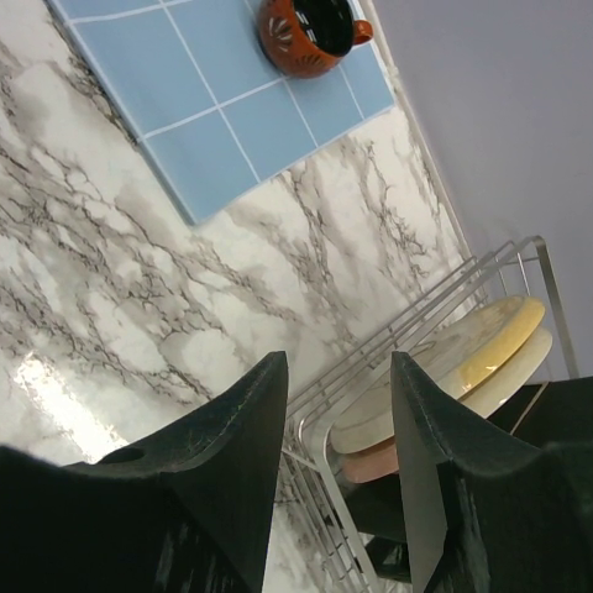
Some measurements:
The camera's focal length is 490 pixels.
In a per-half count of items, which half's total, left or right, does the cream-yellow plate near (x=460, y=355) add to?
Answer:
right
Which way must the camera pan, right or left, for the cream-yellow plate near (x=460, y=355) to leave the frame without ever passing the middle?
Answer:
left
